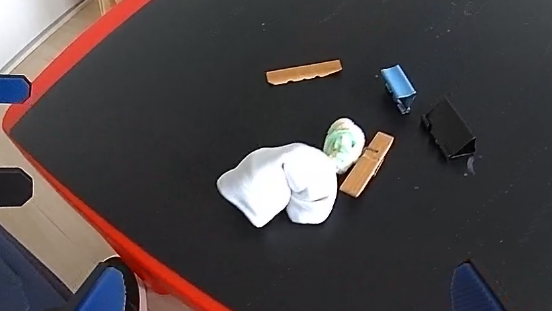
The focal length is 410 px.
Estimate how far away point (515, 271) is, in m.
0.206
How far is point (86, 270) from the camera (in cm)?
76.1
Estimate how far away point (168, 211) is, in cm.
26.4
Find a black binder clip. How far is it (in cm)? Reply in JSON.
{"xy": [448, 130], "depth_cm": 26.2}
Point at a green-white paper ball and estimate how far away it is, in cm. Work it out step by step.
Pixel: (344, 139)
Edge pixels: (328, 129), (358, 159)
Apparent size = √((358 - 328)² + (159 - 129)²) = 42 px
Real size ≈ 2.8 cm
Distance = focal length × real size / apparent size = 410 × 2.8 / 42 = 27.3 cm
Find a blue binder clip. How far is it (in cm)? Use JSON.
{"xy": [398, 87], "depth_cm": 27.9}
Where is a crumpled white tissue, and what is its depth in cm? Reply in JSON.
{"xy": [279, 185], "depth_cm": 22.6}
